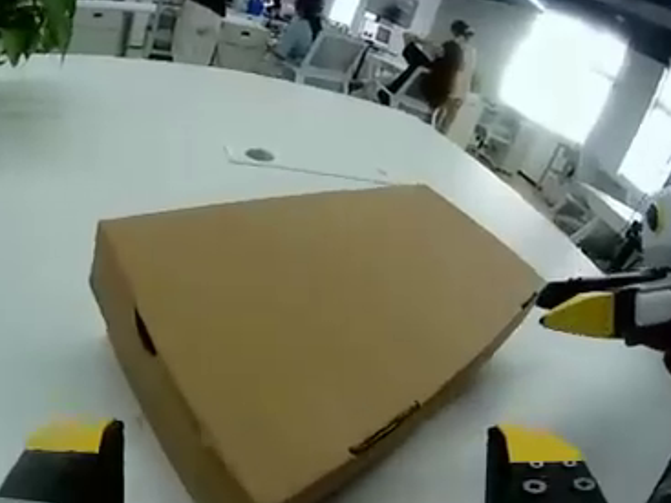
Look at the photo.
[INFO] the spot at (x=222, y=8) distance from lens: 2.16 m.
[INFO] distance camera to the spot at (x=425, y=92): 2.59 m.
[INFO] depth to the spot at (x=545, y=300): 0.30 m.
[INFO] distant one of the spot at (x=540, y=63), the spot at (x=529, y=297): The spot at (x=540, y=63).
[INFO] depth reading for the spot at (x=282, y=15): 2.79 m.
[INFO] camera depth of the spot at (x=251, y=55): 2.64 m.
